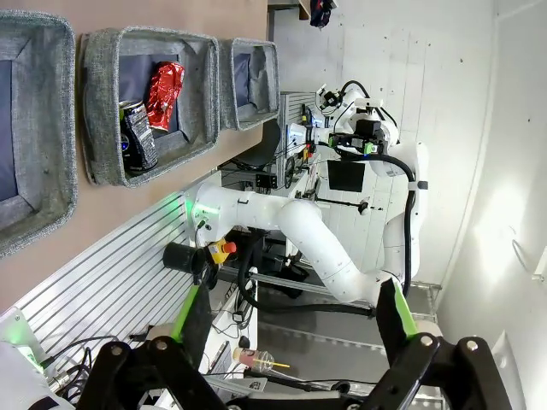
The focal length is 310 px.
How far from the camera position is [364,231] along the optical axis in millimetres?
3709

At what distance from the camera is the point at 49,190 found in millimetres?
304

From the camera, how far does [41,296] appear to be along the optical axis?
0.449m

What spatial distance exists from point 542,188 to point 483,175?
1.233m

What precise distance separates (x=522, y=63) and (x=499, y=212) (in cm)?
140.9

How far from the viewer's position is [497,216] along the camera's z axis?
2.372 metres

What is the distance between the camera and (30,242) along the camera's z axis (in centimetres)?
24.0

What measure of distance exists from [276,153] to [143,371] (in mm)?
1869

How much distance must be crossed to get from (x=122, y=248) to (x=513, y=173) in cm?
286.3

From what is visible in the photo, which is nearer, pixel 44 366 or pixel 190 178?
pixel 44 366

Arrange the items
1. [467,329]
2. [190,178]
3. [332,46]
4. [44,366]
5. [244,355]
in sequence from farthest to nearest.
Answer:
[332,46], [467,329], [244,355], [190,178], [44,366]

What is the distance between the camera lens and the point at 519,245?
1.875 m

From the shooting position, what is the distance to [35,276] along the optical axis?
31.8 centimetres

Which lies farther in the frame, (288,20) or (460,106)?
(288,20)

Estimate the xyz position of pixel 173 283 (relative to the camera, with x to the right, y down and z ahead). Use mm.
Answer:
(-327, 235, 927)

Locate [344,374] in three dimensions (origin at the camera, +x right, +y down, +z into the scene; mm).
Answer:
(688, 1657, 2744)

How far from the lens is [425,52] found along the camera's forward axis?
277.7 centimetres

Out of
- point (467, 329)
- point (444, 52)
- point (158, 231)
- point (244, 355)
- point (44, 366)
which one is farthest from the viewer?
point (444, 52)

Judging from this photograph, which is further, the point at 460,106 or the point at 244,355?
the point at 460,106

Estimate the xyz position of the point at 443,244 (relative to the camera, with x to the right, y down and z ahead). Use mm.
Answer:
(2031, 435, 3376)

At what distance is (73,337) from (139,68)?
1.845 feet

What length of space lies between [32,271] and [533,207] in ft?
8.701

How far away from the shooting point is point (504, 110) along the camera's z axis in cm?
233.7
